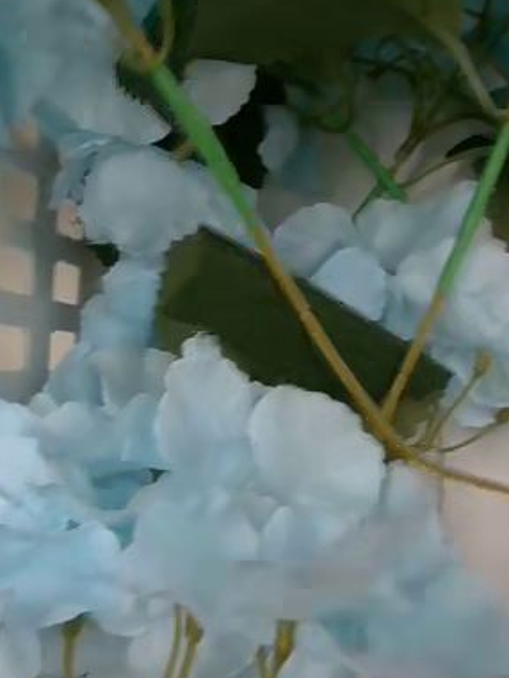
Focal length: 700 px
How far away from the viewer does the spot at (490, 145) sit? (Unit: centimeters) Number only.
=> 26.6
How far away from the viewer does the spot at (11, 419) sit? (Unit: centimeters) Number only.
=> 15.8
How far away from the viewer does the spot at (210, 15) sit? (Unit: centimeters) Number only.
=> 16.4
How far away from the viewer does the spot at (145, 481) sit? (Unit: centimeters) Number only.
=> 15.5
